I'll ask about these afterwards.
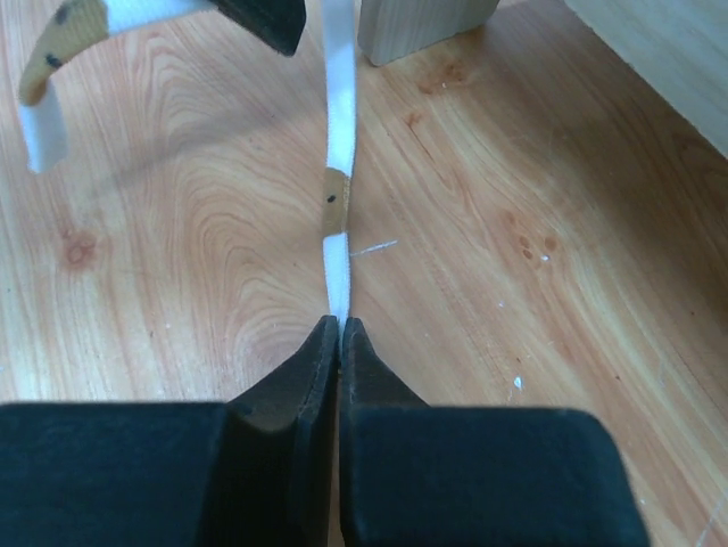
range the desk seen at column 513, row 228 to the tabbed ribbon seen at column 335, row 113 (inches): 3.4
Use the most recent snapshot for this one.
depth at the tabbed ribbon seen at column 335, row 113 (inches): 7.3
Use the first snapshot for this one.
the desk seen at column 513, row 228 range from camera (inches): 7.0
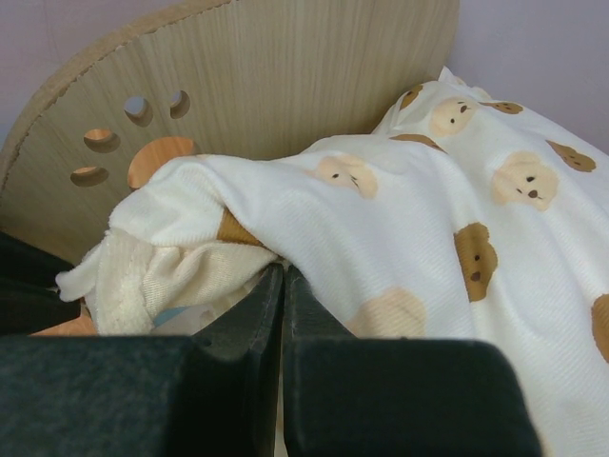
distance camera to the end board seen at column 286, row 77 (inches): 9.6
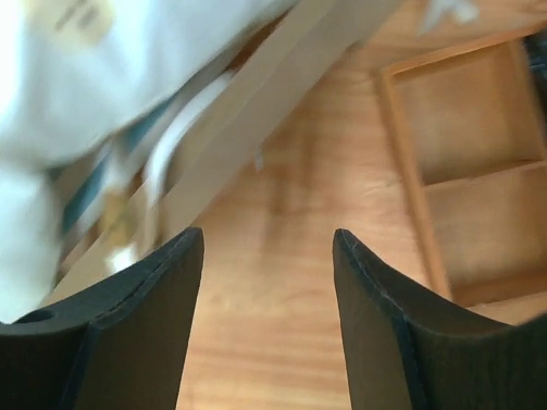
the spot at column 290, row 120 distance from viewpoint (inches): 13.2
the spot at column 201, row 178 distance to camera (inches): 8.1
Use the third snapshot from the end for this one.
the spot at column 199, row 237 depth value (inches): 6.4
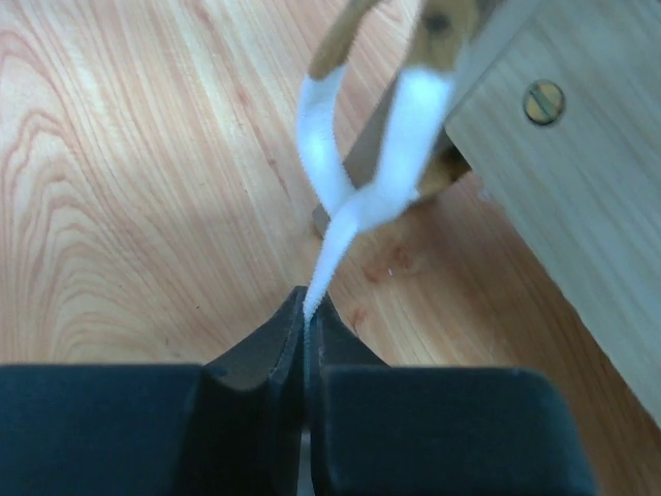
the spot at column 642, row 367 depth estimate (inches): 3.5
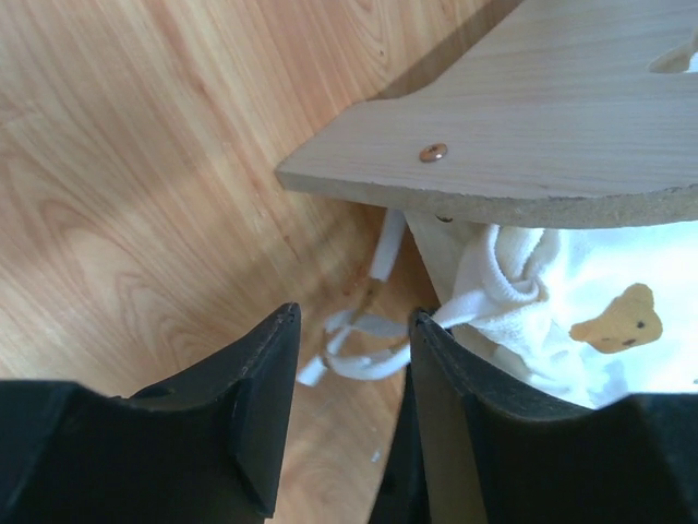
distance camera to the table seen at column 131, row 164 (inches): 7.4
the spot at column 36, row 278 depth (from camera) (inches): 6.8
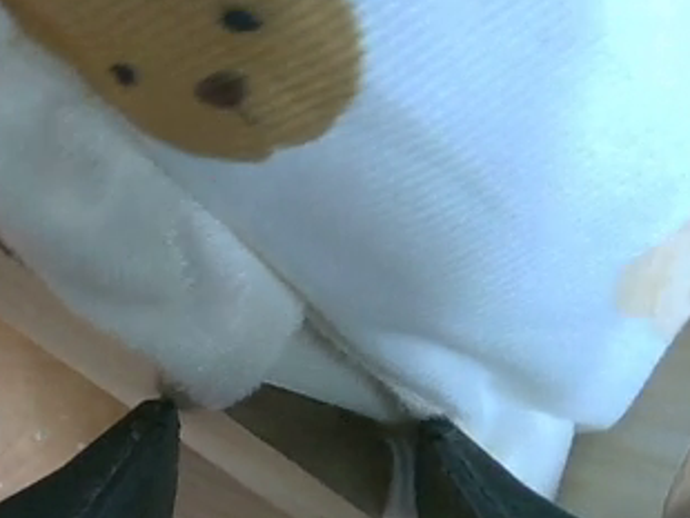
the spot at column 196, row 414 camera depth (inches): 5.4
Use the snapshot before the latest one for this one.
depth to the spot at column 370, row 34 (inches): 10.4
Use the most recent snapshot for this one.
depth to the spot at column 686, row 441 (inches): 6.5
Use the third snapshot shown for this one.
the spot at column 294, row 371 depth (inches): 13.9
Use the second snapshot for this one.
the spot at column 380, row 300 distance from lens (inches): 5.4
